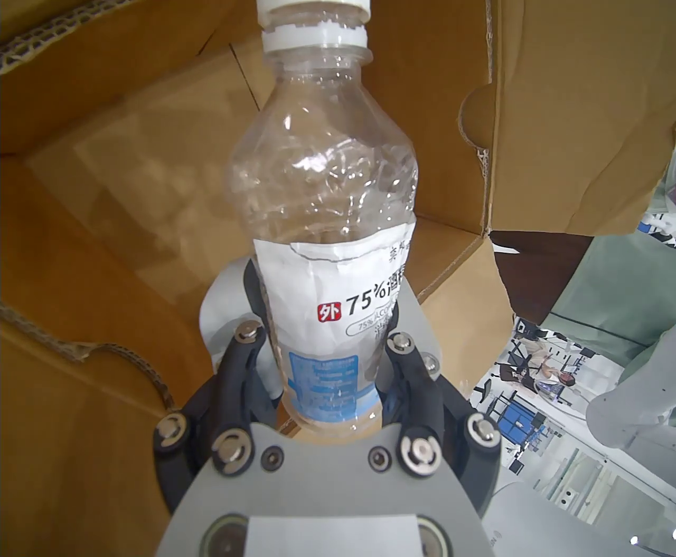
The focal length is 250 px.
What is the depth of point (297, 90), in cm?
6.6
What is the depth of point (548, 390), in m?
4.100
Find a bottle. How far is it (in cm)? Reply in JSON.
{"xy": [322, 173], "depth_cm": 6.5}
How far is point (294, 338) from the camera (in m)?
0.091
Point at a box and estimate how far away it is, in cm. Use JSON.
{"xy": [125, 103], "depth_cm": 17.4}
